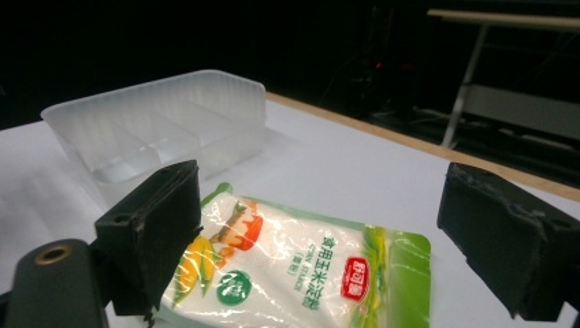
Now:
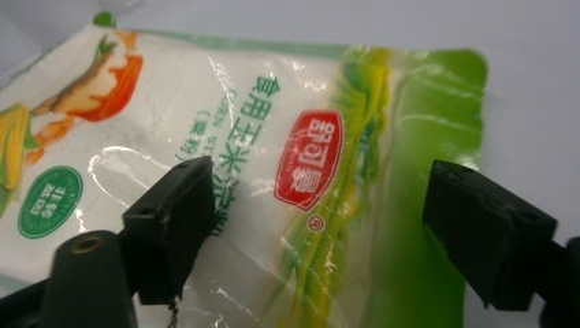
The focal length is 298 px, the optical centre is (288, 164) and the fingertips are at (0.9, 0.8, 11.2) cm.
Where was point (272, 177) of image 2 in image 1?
[340, 287]
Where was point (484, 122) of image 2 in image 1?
[431, 271]
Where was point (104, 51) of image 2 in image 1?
[239, 210]
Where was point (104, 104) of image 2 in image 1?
[244, 241]
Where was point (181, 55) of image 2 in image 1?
[282, 219]
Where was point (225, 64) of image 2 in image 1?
[306, 228]
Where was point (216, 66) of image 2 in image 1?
[302, 228]
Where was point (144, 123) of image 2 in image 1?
[268, 254]
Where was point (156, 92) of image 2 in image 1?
[271, 238]
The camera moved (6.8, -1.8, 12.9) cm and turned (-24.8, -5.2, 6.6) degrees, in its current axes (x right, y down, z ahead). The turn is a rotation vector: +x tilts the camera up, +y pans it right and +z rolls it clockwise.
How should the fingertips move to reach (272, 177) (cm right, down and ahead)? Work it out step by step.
Match in image 1: (340, 287)
Lens distortion: small
With the camera's turn undone = (340, 287) rotated by (24.8, 5.2, -6.6) degrees = (370, 145)
Disparity in x = 370 − 272 = 98 px
Pixels from centre = 370 − 288 = 82 px
Depth = (focal length × move right − pixels from centre × move ahead) ÷ disparity = (298 × 6.8 − 82 × 12.9) ÷ 98 = (2026.4 − 1057.8) ÷ 98 = 968.6 ÷ 98 = 9.9 cm
Right of the camera = (x − centre x) × depth ÷ focal length = (272 − 288) × 9.9 ÷ 298 = -0.5 cm
Down from the camera = (y − centre y) × depth ÷ focal length = (177 − 164) × 9.9 ÷ 298 = 0.4 cm
From the fingertips = (right, down, depth) − fingertips = (-0.5, 0.4, 9.9) − (0.9, 0.8, 11.2) = (-1.4, -0.4, -1.3) cm
If I closed now, would that point be between the fingertips? yes
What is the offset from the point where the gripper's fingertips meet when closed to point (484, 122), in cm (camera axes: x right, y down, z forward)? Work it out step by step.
Match in image 1: (431, 271)
Lens distortion: small, but the shift is too small to rely on once the turn is undone
Depth ≈ 13.4 cm
Right of the camera = (x − centre x) × depth ÷ focal length = (484 − 288) × 13.4 ÷ 298 = 8.8 cm
Down from the camera = (y − centre y) × depth ÷ focal length = (122 − 164) × 13.4 ÷ 298 = -1.9 cm
From the fingertips = (right, down, depth) − fingertips = (8.8, -1.9, 13.4) − (0.9, 0.8, 11.2) = (7.9, -2.7, 2.2) cm
If I closed now, would that point be between the fingertips? no
